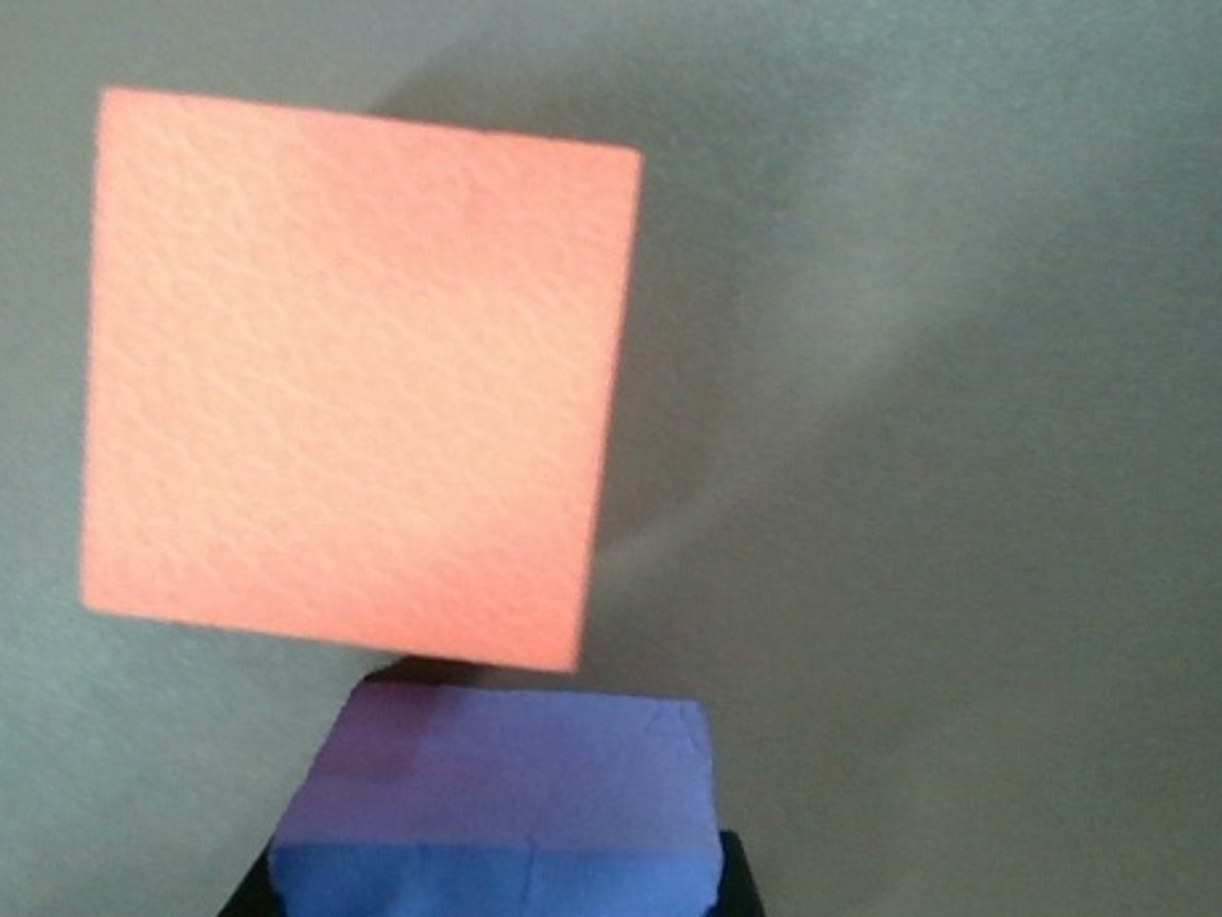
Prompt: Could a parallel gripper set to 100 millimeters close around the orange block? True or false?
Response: True

